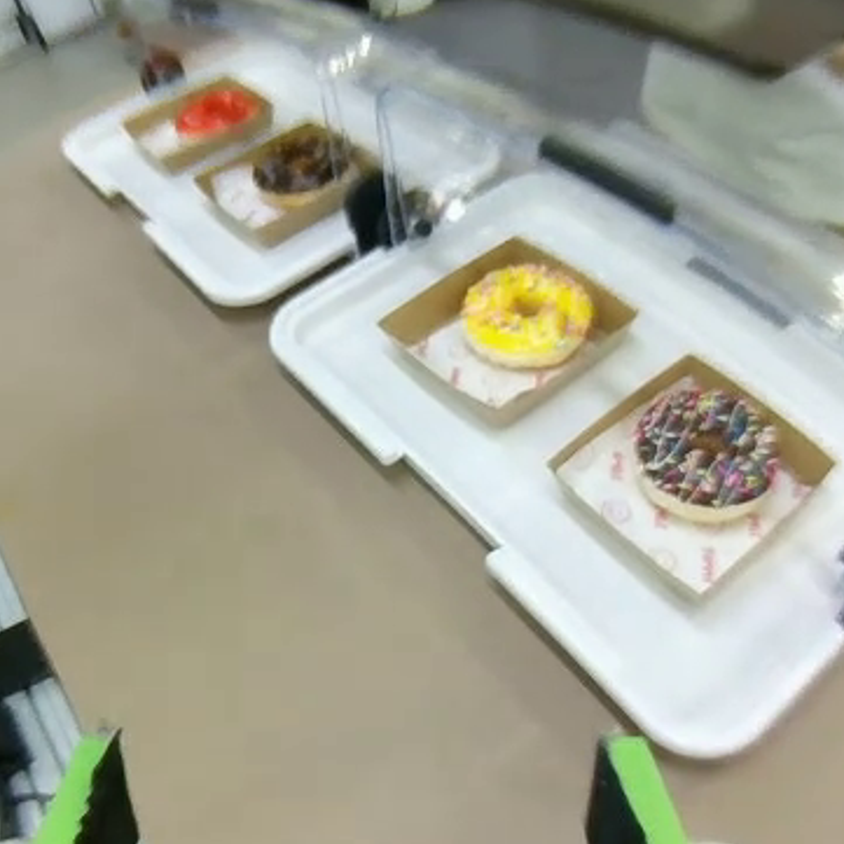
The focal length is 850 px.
Tell me the width of the yellow donut at (529,314) in the real world. Answer in millimeters. Format: JSON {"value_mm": 93}
depth of the yellow donut at (529,314)
Answer in millimeters. Format: JSON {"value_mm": 590}
What's the z-distance of the cardboard box at (688,555) from the camera in millimeters? Format: JSON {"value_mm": 479}
